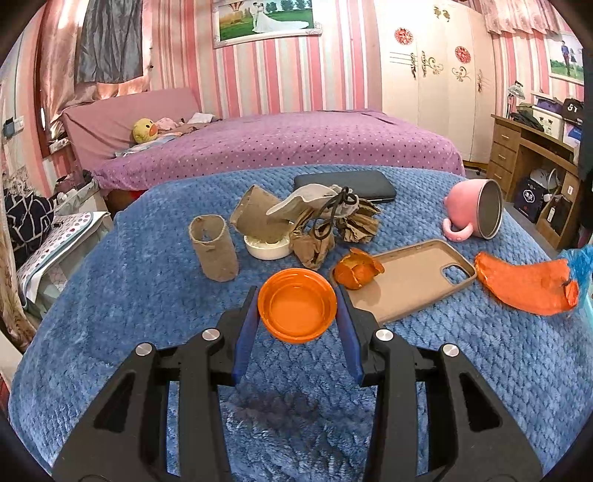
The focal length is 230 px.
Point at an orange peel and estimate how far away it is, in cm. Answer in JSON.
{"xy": [358, 268], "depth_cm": 19.0}
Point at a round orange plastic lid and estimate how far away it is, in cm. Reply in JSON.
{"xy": [296, 307], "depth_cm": 11.1}
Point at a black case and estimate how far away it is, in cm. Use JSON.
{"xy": [369, 185], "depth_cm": 33.7}
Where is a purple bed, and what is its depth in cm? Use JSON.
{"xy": [278, 141], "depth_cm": 92.4}
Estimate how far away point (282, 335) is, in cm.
10.1
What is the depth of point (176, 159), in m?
0.952
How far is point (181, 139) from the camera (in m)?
1.382
